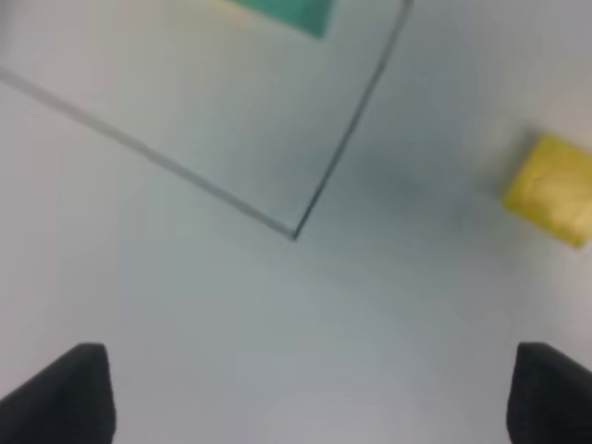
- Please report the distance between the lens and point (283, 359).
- 35.7 centimeters.
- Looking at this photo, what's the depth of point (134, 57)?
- 34.8 centimeters.
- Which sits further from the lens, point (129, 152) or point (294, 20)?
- Point (129, 152).
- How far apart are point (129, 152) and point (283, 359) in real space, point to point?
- 16.5 centimeters.
